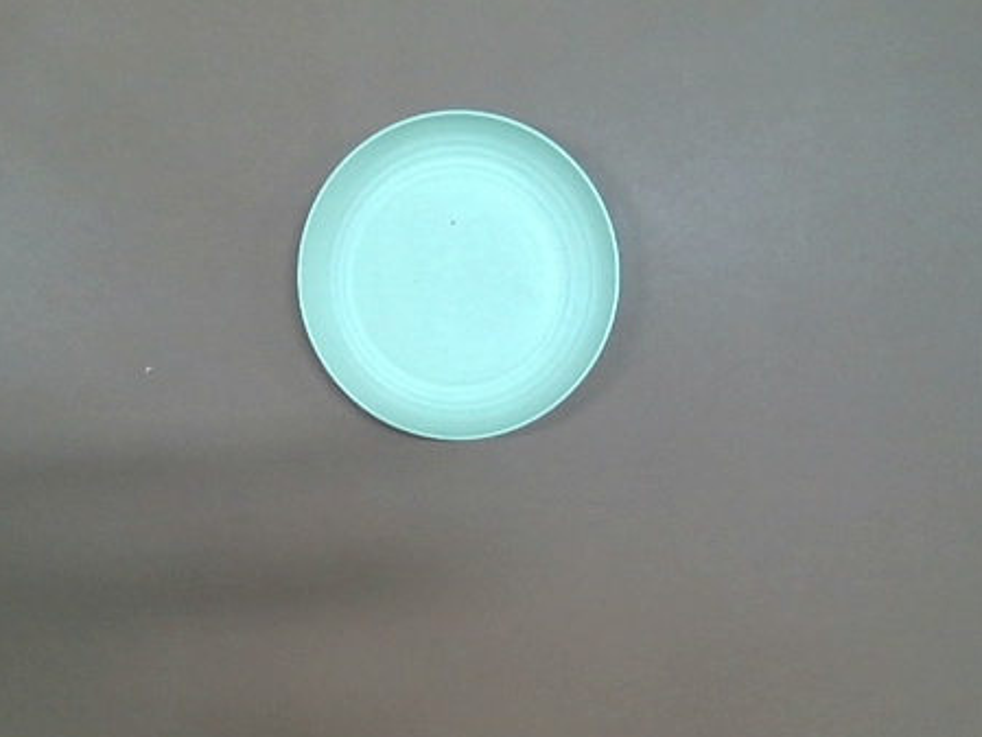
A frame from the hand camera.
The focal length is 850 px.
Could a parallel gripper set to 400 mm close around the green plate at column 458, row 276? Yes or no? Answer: Yes
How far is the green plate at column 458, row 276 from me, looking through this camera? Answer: The green plate at column 458, row 276 has a depth from the camera of 24.0 in.
